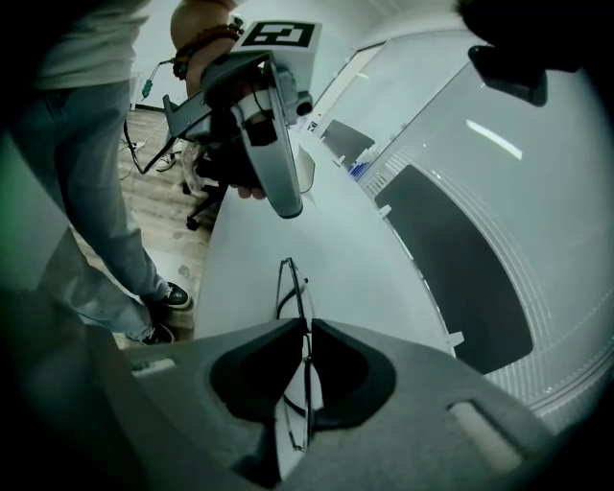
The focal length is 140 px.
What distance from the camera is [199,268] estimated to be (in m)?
0.649

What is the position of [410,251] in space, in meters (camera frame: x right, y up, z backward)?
(0.382, -0.026, -0.474)

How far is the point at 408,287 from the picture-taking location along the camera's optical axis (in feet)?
1.139

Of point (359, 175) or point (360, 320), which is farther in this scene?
point (359, 175)

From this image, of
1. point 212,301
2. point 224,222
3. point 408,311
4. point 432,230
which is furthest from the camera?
point 432,230

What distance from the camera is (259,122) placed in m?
0.073

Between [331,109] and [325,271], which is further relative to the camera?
[331,109]

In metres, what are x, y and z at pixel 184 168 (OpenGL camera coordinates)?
(-0.665, 0.416, -0.597)

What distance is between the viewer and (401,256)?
0.446 m

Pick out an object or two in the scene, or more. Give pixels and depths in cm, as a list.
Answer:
- office chair [203,206]: 78.8 cm
- white table [355,279]: 25.5 cm

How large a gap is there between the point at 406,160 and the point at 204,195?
131.7cm

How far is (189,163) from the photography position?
0.557 meters

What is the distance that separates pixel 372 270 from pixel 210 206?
43.51 inches

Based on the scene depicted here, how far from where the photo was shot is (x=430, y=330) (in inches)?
11.28

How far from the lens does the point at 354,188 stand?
0.638m

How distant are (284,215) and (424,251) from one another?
0.535m

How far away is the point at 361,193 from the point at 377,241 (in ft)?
1.135

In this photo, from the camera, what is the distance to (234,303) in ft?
0.447
